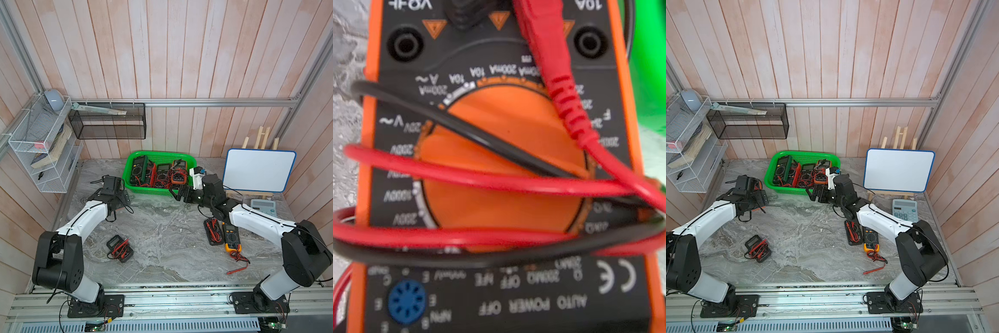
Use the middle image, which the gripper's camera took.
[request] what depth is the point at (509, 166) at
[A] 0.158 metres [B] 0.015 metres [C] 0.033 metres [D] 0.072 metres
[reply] D
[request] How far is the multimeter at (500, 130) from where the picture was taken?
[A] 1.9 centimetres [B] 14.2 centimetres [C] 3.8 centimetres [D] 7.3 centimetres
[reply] D
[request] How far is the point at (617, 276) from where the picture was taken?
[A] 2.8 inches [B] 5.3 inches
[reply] A
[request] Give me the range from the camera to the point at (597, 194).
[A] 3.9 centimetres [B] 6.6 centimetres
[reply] B
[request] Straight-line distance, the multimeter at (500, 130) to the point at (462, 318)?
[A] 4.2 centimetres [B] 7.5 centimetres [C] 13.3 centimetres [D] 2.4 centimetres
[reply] A
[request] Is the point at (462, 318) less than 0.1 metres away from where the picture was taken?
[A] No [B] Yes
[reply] B
